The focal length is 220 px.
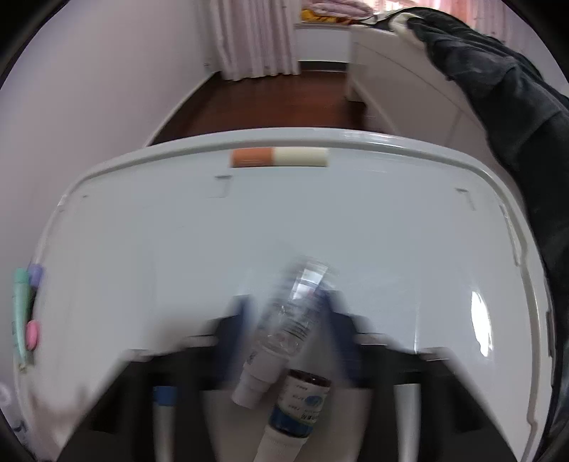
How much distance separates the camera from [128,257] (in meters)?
0.152

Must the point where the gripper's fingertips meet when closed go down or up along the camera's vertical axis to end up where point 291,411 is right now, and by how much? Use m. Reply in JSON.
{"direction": "down", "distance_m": 0.036}

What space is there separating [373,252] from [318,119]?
0.982m

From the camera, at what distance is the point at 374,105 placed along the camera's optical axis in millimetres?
663

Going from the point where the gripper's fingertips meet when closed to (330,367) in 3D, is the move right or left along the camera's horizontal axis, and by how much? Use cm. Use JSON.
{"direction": "right", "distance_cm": 2.3}

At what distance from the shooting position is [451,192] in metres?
0.159

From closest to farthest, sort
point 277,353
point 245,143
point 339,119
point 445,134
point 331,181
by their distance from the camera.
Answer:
point 277,353 < point 331,181 < point 245,143 < point 445,134 < point 339,119

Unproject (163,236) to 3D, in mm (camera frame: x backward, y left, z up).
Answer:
(-158, 99, 9)

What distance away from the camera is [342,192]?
0.536 ft

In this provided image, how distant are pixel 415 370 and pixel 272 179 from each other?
0.536 feet

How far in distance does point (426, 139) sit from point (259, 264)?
518 millimetres

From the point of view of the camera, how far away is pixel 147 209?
17.5 cm

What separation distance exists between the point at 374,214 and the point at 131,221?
0.215 meters

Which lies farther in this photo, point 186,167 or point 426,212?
point 186,167

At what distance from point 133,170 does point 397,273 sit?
29.6 centimetres

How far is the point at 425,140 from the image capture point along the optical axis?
0.410 m

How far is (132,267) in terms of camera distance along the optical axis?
5.80 inches

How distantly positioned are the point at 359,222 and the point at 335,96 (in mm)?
1252

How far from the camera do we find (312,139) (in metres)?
0.188

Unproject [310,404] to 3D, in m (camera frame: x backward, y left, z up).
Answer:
(-0.078, -0.011, -0.069)

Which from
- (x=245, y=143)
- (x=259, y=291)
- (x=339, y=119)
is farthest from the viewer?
(x=339, y=119)

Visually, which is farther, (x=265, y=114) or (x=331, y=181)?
(x=265, y=114)

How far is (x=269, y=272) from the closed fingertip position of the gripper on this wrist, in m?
0.025

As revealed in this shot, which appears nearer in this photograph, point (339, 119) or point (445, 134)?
point (445, 134)

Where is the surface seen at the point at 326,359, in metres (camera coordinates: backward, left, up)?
(-0.106, -0.022, -0.061)

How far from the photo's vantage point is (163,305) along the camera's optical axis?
13.2cm

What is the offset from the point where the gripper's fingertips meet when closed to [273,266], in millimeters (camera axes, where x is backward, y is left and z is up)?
(-10, 9, 24)
